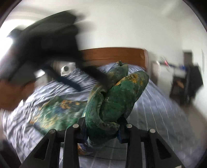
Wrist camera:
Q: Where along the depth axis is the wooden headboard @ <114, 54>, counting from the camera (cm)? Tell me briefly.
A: Along the camera's viewing axis, the wooden headboard @ <114, 54> is 174.7 cm out.
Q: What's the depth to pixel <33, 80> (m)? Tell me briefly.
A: Looking through the camera, pixel <33, 80> is about 0.098 m away.
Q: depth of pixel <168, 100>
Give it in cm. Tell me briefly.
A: The depth of pixel <168, 100> is 45.1 cm.
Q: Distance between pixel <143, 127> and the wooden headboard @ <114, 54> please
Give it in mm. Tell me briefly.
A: As the crow flies, pixel <143, 127> to the wooden headboard @ <114, 54> is 1772 mm.
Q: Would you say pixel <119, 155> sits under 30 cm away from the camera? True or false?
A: True
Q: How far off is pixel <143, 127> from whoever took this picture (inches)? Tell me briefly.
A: Seen from the camera, pixel <143, 127> lies at a depth of 11.1 in.
